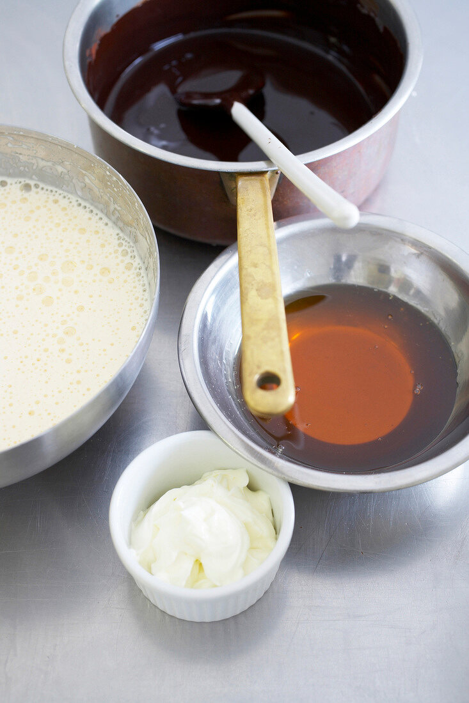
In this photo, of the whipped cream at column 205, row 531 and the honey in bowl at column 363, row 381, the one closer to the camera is the whipped cream.
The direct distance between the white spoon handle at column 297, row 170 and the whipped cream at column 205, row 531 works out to 172 mm.
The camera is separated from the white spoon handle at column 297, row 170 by 490 mm.
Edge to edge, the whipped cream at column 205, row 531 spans 61 mm.
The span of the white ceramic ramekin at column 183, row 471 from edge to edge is 82 mm.
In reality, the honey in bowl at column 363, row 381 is 90 mm wide.
